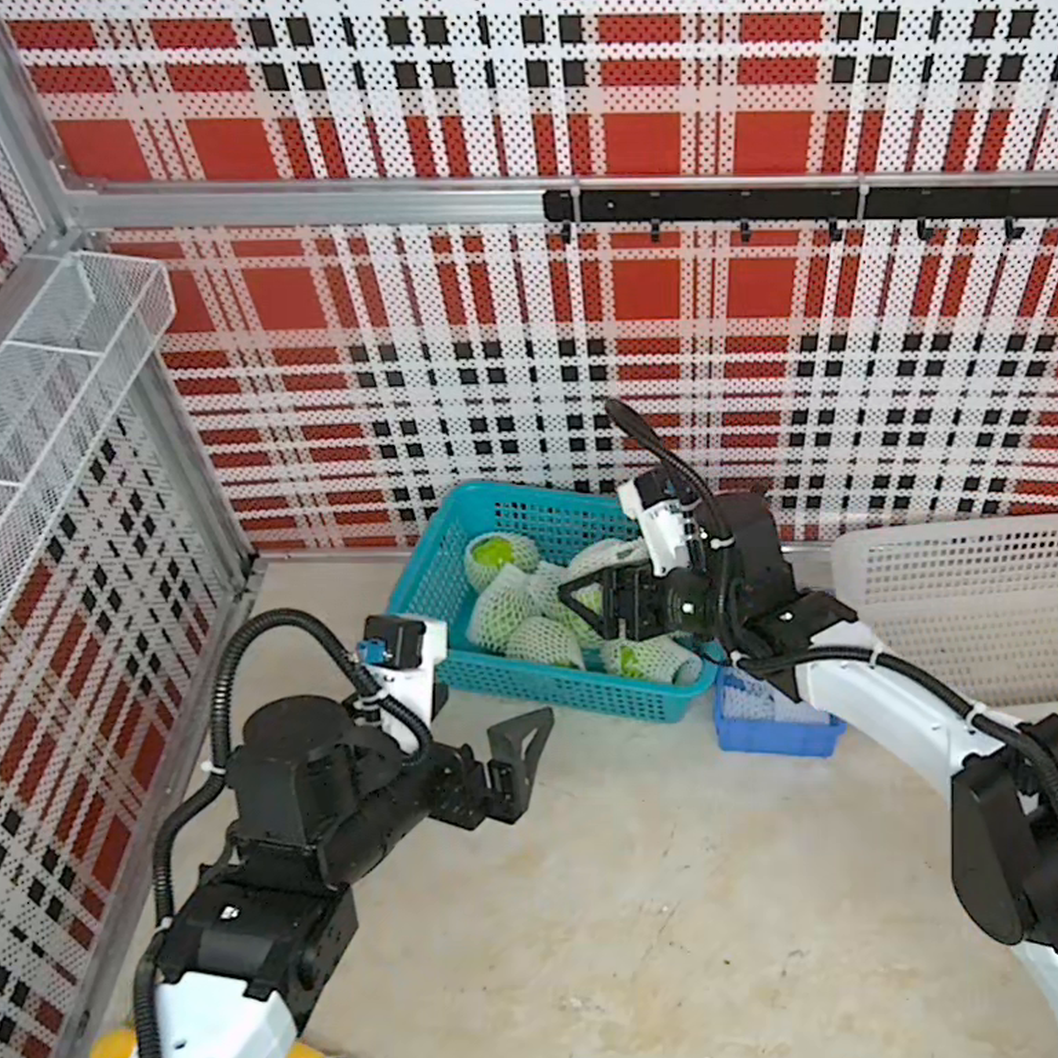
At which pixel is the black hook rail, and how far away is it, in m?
(577, 204), 0.896 m
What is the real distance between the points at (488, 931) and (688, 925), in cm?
18.5
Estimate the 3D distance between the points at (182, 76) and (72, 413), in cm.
31.7
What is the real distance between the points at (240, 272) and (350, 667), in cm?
57.9
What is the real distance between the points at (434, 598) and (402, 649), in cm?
50.2
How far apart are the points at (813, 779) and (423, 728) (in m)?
0.506
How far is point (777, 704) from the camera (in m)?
1.044
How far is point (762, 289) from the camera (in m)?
1.017
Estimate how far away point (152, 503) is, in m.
1.101
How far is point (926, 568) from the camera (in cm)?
114.0
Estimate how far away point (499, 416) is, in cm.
113.7
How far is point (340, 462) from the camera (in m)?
1.176
